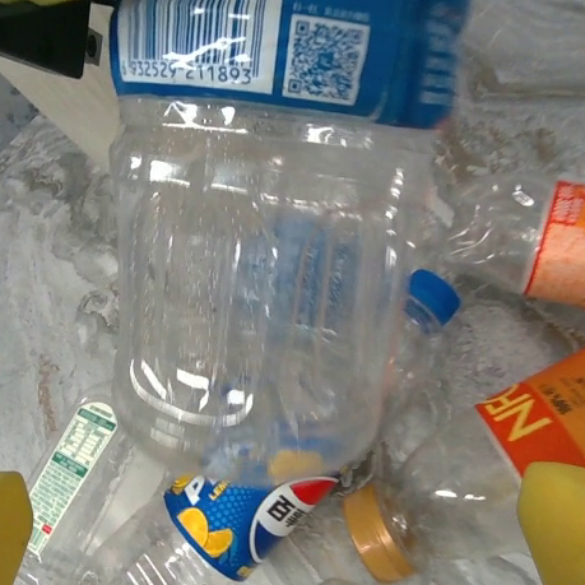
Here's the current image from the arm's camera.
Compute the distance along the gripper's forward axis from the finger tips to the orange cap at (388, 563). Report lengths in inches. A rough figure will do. 3
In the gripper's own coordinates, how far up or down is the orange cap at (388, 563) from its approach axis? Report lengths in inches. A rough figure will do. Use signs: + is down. 4
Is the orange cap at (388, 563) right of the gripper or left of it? right
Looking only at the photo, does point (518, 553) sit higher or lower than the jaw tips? lower
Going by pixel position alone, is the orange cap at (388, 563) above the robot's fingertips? no
